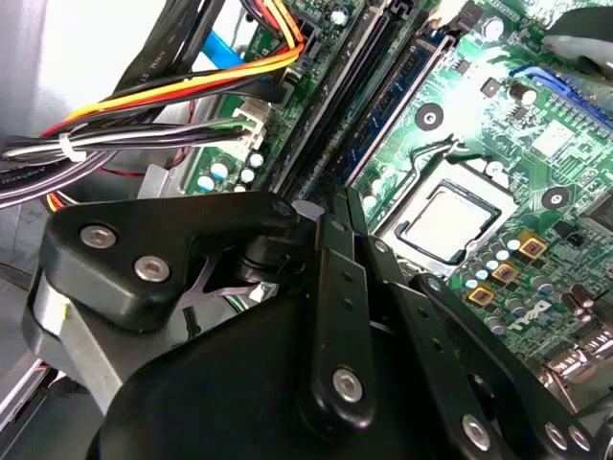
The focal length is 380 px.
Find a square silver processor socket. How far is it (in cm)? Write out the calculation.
Location: (447, 216)
Endpoints: (411, 262), (482, 174)
Span in the image = √((482 − 411)² + (262 − 174)²) = 113 px
True span ≈ 5.5 cm
Distance from the camera = focal length × true span / span in the image = 380 × 5.5 / 113 = 18.5 cm
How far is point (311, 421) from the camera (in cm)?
6.2
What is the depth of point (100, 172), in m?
0.20
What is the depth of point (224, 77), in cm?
11.5
